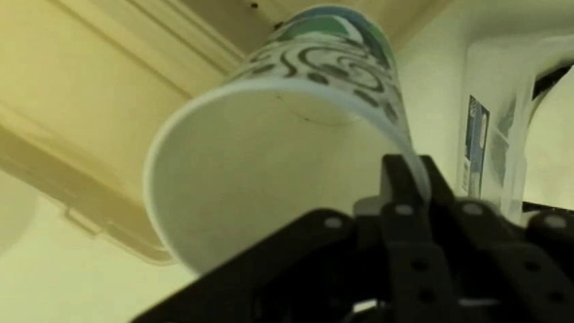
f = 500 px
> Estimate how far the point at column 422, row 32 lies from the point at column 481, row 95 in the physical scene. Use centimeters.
~6.3 cm
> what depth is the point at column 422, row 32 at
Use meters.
The depth is 0.364 m.
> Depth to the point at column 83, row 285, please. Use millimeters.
Maybe 404 mm.
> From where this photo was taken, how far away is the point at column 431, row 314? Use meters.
Depth: 0.083 m.
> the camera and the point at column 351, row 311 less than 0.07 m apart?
no
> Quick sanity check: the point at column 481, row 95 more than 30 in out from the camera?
no
